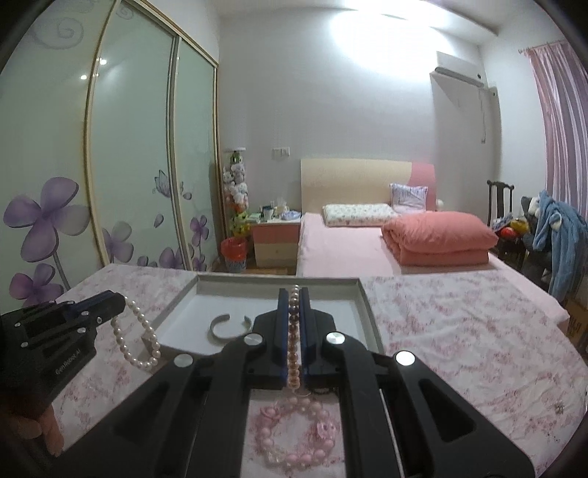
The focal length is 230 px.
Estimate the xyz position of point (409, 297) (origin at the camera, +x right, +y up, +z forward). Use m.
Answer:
(0.224, -0.110, 0.382)

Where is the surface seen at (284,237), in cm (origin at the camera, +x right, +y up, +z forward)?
(-7.5, 2.4, 208.0)

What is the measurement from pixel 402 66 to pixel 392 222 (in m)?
1.953

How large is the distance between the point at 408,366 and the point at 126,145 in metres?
1.445

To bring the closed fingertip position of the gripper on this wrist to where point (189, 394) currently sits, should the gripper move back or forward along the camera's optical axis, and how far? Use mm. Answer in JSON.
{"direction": "back", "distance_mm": 74}

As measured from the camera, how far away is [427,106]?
1.865 meters

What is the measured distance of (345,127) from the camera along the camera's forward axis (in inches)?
80.61

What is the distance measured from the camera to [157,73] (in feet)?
3.395

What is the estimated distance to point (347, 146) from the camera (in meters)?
2.108

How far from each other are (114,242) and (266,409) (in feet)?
3.855

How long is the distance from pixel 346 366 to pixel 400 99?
2.649 m

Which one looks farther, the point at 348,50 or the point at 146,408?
the point at 348,50

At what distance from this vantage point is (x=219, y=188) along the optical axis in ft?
7.407

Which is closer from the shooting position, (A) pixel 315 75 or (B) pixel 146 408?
(B) pixel 146 408

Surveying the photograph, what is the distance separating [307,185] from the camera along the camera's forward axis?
2.201 m

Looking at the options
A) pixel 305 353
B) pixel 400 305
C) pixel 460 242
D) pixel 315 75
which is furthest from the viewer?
pixel 315 75

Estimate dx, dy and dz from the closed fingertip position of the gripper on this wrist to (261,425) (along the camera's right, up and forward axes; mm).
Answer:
(-34, -153, 43)

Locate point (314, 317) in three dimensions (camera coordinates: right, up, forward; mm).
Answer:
(9, -34, 96)

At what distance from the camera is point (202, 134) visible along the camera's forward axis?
1.845 meters

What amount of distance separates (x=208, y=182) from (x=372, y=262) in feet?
5.470

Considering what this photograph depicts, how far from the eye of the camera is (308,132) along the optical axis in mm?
2098

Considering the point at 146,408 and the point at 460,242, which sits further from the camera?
the point at 460,242

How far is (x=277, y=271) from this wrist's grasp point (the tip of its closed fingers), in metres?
1.998

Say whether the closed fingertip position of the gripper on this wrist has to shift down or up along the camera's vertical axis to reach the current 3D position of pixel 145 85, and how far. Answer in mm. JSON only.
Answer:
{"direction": "up", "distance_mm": 1039}

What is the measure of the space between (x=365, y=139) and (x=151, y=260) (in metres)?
2.179

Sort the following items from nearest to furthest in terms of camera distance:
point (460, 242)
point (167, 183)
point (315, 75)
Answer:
point (460, 242) < point (167, 183) < point (315, 75)

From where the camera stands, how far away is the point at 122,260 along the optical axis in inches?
38.57
